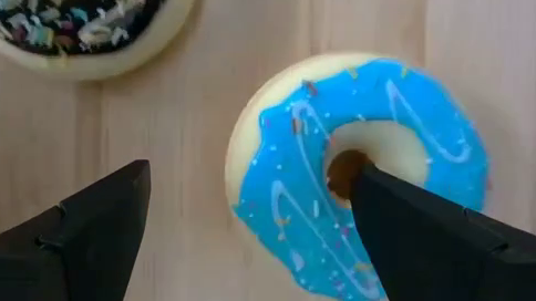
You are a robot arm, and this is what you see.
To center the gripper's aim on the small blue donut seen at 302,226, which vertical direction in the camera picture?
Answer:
down
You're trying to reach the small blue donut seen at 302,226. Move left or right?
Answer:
right
